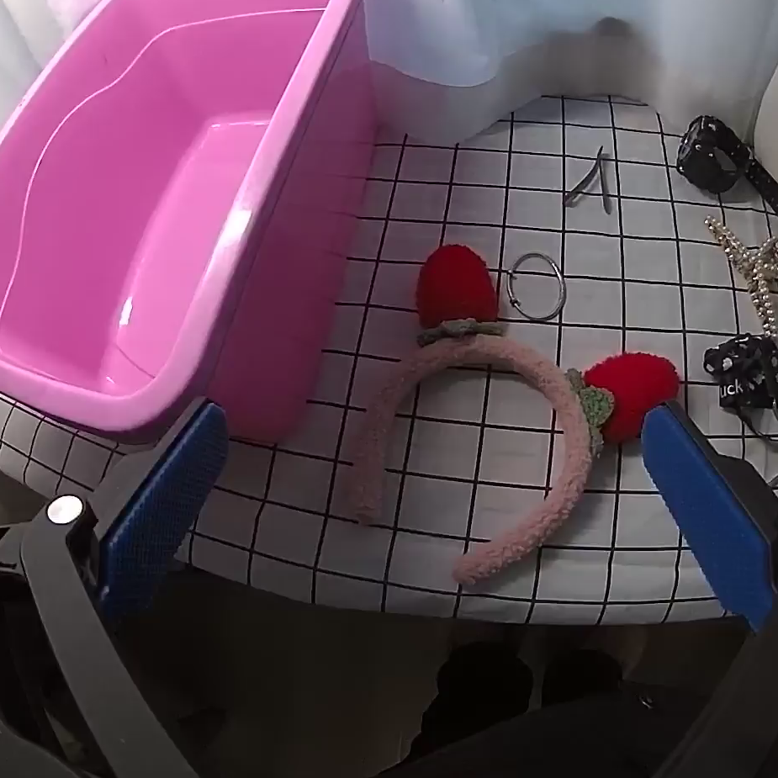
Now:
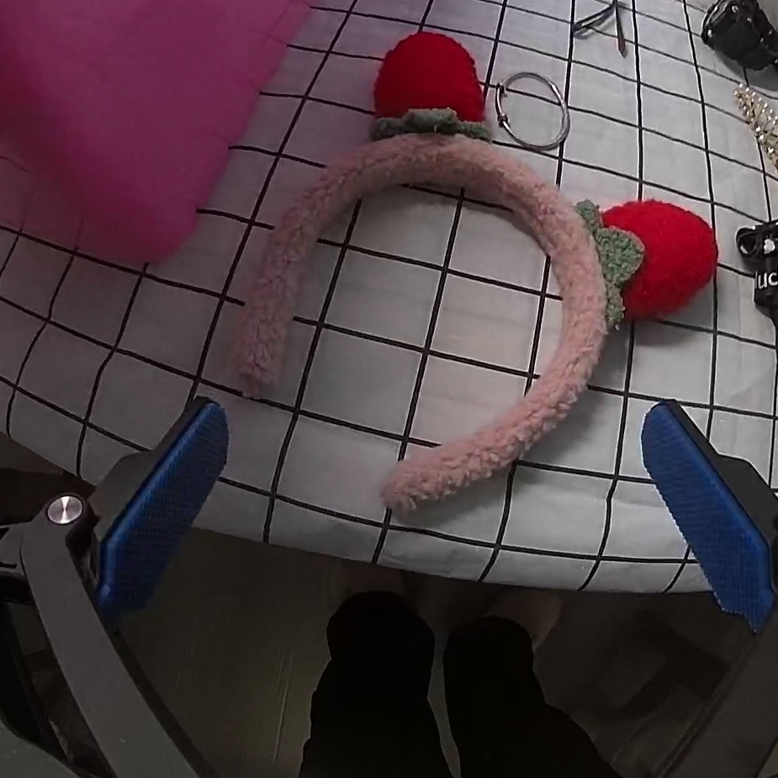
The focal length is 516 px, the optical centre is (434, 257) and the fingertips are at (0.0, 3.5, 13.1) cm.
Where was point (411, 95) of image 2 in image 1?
[442, 303]
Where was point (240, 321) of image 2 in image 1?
[351, 477]
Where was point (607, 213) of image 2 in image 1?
[589, 374]
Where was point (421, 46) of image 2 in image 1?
[445, 259]
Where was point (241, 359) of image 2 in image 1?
[355, 500]
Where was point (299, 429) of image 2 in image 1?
[398, 540]
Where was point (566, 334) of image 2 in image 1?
[566, 462]
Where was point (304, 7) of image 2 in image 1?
[353, 219]
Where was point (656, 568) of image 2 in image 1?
[649, 607]
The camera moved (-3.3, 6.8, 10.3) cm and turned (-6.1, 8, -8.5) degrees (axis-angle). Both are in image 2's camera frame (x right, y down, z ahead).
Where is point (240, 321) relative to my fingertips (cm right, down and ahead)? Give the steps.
Same point in image 1: (351, 477)
Lens distortion: too large to triangulate
Estimated depth ≈ 19.4 cm
Right of the camera ≈ -7.7 cm
Down from the camera ≈ 2.6 cm
From the fingertips = (right, down, depth) - fingertips = (-7.7, 2.6, 19.4) - (0.0, 3.5, 13.1) = (-7.7, -0.9, 6.3) cm
Between the fingers? no
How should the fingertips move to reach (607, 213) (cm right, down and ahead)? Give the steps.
Same point in image 1: (589, 374)
Lens distortion: too large to triangulate
Estimated depth ≈ 22.0 cm
Right of the camera ≈ 7.7 cm
Down from the camera ≈ -2.0 cm
From the fingertips = (right, down, depth) - fingertips = (7.7, -2.0, 22.0) - (0.0, 3.5, 13.1) = (7.7, -5.5, 8.9) cm
Between the fingers? no
